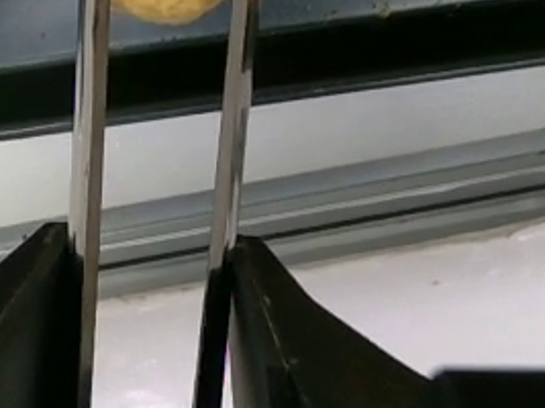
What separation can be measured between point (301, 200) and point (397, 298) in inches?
2.77

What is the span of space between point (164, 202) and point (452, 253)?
127 millimetres

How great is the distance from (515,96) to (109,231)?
0.168 metres

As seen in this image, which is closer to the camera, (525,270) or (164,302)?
(164,302)

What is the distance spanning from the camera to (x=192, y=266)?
339 mm

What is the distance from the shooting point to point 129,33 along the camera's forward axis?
0.884ft

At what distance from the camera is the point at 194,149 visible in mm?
306

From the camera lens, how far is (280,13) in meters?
0.277

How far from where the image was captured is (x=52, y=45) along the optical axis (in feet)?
0.877

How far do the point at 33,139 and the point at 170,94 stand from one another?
5.8 centimetres

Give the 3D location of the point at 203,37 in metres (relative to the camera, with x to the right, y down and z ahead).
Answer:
(-0.024, -0.058, 0.276)

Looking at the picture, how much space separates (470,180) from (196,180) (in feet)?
0.377

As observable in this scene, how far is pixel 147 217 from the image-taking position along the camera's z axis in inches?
12.66

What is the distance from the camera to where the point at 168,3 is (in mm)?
228

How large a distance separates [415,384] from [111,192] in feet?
0.804

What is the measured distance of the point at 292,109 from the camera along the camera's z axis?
0.303m

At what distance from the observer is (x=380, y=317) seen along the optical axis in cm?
37.2

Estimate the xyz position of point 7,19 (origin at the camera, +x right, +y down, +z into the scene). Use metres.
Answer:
(-0.089, -0.062, 0.258)

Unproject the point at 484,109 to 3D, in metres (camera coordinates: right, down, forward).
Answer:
(0.082, -0.037, 0.321)
